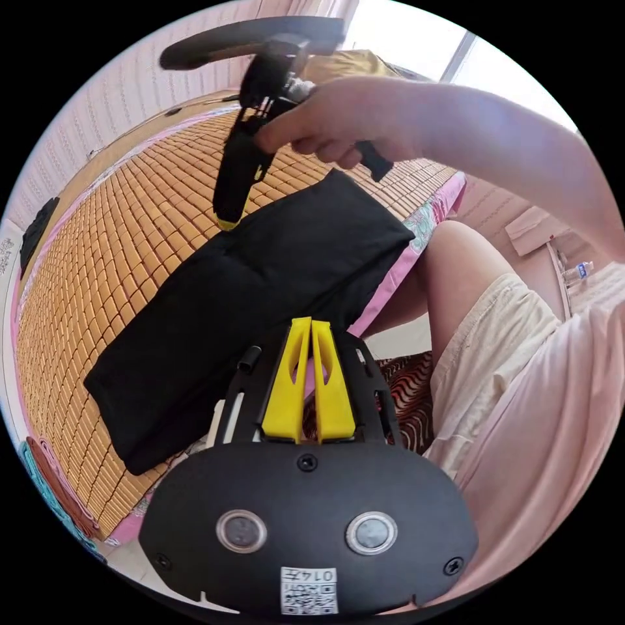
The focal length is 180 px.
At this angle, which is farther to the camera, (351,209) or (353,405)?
(351,209)

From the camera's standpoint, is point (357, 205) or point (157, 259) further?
point (357, 205)

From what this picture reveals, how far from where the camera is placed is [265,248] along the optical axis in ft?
0.73

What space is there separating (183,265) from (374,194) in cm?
35.0

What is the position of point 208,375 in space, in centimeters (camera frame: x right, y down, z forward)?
(-11.4, 6.1, 17.3)

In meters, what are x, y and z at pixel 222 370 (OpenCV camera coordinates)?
(-0.098, 0.056, 0.178)

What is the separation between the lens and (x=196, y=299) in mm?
190

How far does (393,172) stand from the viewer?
0.35 metres

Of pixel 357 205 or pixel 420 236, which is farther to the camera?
pixel 420 236

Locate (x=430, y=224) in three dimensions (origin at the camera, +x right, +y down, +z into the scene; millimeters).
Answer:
(274, -219, 347)

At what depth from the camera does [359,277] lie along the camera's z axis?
0.23m

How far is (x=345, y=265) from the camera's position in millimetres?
233

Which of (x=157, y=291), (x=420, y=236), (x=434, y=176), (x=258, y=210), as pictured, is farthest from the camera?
(x=434, y=176)

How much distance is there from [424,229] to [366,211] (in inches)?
7.07

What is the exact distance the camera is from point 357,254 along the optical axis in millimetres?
237

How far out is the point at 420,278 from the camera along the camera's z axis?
0.37 metres

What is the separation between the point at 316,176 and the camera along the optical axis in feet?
0.96

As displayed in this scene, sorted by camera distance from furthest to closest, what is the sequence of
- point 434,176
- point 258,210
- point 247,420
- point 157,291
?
1. point 434,176
2. point 258,210
3. point 157,291
4. point 247,420

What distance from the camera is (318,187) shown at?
0.25 metres

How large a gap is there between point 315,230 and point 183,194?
0.28 m

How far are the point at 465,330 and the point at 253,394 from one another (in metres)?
0.25

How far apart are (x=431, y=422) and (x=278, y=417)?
0.26 m

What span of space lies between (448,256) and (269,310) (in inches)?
12.62
